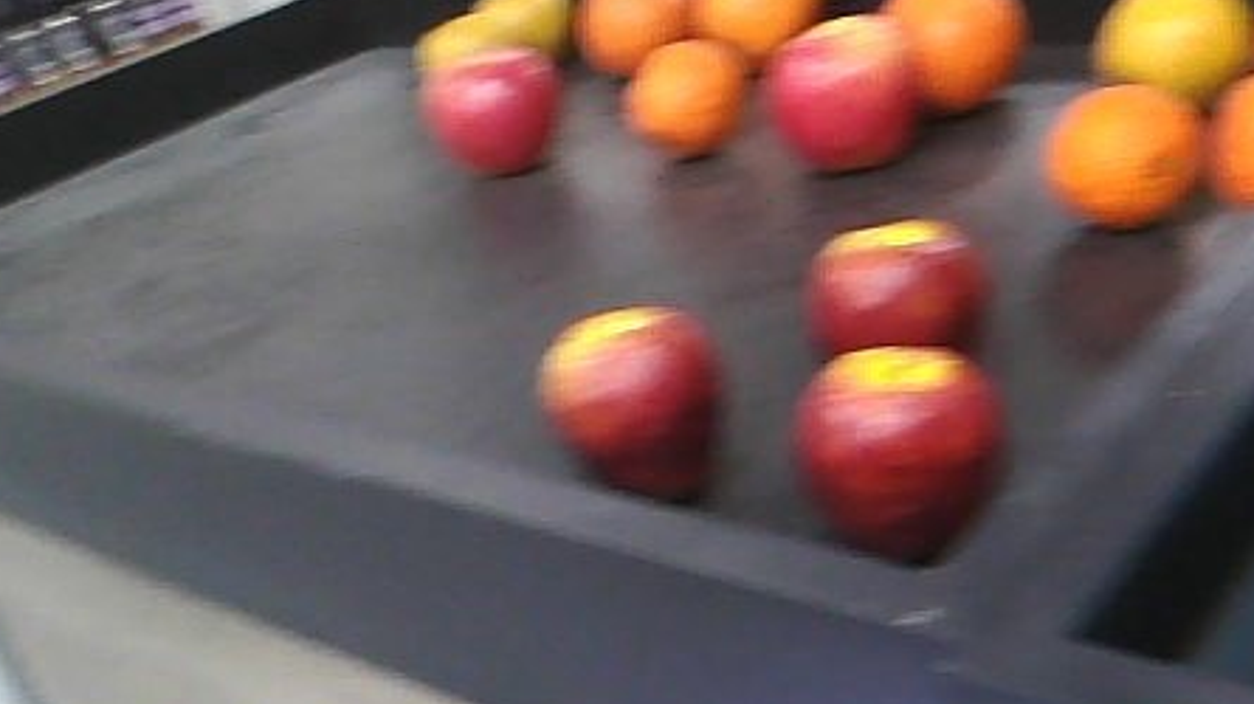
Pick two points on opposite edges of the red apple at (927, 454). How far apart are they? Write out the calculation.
Real size ~ 7.4 cm
Edge pixels: (798, 454), (998, 454)
Size in the image = 998 - 798 = 200 px
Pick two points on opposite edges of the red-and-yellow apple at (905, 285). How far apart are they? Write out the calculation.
Real size ~ 8.0 cm
Edge pixels: (806, 289), (986, 282)
Size in the image = sqrt((986 - 806)**2 + (289 - 282)**2) = 180 px
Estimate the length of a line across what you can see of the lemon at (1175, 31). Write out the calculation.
Real size ~ 8.5 cm
Edge pixels: (1109, 14), (1248, 50)
Size in the image = sqrt((1248 - 1109)**2 + (50 - 14)**2) = 144 px
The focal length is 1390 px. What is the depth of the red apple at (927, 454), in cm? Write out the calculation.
Depth = focal length * real size / size in the image = 1390 * 7.4 / 200 = 51.4 cm
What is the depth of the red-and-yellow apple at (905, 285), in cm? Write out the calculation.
Depth = focal length * real size / size in the image = 1390 * 8.0 / 180 = 61.8 cm
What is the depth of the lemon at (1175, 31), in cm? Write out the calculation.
Depth = focal length * real size / size in the image = 1390 * 8.5 / 144 = 82.0 cm
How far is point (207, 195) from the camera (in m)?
1.160
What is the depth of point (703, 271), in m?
0.823
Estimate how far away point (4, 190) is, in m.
1.260
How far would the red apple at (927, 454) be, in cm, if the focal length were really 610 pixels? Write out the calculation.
Depth = focal length * real size / size in the image = 610 * 7.4 / 200 = 22.6 cm
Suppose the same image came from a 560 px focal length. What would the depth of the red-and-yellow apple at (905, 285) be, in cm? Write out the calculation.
Depth = focal length * real size / size in the image = 560 * 8.0 / 180 = 24.9 cm
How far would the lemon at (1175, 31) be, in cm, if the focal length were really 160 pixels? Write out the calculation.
Depth = focal length * real size / size in the image = 160 * 8.5 / 144 = 9.4 cm
